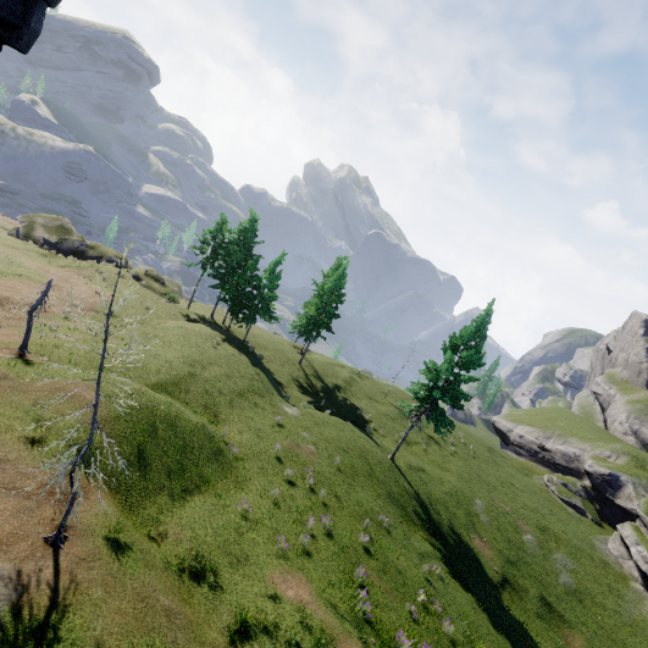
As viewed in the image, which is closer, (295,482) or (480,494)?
(295,482)

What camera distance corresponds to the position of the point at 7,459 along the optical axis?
1322cm

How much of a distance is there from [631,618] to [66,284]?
56242 mm

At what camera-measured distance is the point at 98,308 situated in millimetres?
35560

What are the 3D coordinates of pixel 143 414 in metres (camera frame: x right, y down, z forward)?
(-8.96, 4.47, 19.08)

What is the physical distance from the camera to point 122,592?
11.5 m

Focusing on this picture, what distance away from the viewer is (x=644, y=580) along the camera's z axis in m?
34.3

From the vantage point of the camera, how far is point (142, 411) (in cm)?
1914

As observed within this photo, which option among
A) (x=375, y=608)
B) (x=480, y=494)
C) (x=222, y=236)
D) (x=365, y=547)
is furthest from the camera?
(x=222, y=236)

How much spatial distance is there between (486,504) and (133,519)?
31.6 m

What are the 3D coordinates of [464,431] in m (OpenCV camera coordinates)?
(17.95, 13.85, 50.92)

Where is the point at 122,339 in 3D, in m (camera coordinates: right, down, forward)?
(-15.00, 1.19, 28.58)

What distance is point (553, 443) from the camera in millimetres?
52631

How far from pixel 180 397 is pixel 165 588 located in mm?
12982

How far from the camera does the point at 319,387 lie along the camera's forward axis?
44304 mm

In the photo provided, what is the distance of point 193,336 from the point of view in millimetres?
34779

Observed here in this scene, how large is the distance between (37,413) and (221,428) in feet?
34.3

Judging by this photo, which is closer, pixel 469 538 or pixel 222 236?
pixel 469 538

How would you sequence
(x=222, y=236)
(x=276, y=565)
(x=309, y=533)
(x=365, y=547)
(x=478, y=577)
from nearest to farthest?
(x=276, y=565) < (x=309, y=533) < (x=365, y=547) < (x=478, y=577) < (x=222, y=236)

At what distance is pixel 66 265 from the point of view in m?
45.1

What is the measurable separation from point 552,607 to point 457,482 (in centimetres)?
1067

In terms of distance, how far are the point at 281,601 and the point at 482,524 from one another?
2435 cm

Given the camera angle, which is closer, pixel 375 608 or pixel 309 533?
pixel 375 608
